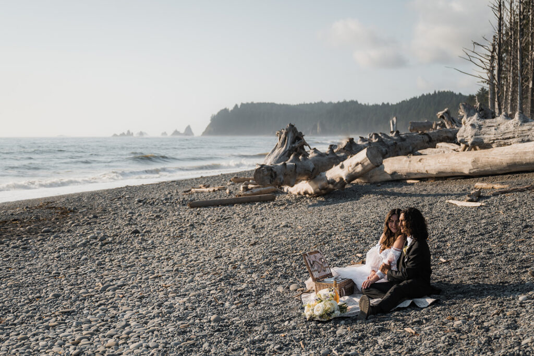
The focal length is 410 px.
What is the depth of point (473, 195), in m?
8.133
